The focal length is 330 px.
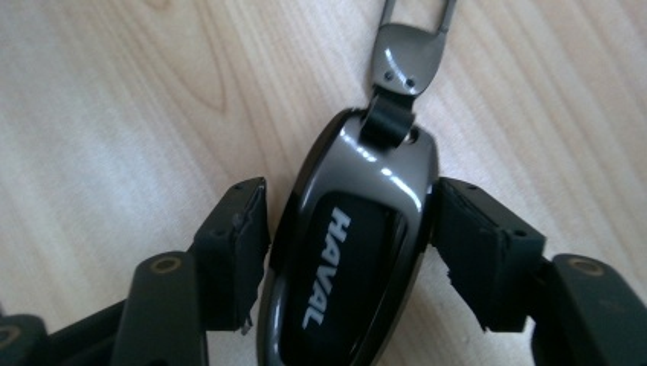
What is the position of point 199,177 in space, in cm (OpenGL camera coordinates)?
(-4.1, 0.2, -11.1)

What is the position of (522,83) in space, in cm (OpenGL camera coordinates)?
(6.4, 3.2, -10.6)

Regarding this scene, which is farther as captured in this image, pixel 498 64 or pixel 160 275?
pixel 498 64

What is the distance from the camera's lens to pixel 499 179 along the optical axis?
0.107 m

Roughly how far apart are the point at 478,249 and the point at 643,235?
7.7 centimetres

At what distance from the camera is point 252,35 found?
110 millimetres

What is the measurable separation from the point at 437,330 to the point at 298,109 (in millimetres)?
86

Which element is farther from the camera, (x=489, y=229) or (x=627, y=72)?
(x=627, y=72)

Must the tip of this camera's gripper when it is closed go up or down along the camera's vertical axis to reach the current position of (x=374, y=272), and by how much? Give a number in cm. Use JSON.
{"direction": "down", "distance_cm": 1.8}

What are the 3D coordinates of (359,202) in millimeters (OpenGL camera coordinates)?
(10, -5, -90)

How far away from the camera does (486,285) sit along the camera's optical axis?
69 mm

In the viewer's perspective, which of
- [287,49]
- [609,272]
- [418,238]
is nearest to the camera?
[609,272]

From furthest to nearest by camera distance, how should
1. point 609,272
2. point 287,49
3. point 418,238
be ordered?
point 287,49, point 418,238, point 609,272

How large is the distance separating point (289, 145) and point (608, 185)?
10.4cm

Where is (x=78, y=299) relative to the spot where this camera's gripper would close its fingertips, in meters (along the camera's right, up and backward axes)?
(-0.093, -0.034, 0.000)

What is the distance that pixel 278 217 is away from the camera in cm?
11.0

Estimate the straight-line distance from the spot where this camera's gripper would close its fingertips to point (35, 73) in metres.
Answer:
0.115

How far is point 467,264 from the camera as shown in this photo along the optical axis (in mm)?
75

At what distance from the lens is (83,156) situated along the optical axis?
0.368ft

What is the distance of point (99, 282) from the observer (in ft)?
0.369

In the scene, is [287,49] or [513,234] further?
[287,49]

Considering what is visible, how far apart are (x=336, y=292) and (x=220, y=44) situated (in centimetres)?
8.7

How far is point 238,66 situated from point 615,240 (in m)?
0.135

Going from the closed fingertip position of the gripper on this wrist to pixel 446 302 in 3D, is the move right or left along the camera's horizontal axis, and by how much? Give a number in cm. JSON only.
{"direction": "right", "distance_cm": 3.2}

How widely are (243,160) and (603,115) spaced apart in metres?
0.117

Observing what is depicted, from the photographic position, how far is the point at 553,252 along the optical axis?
106 mm

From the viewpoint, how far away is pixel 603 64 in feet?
0.346
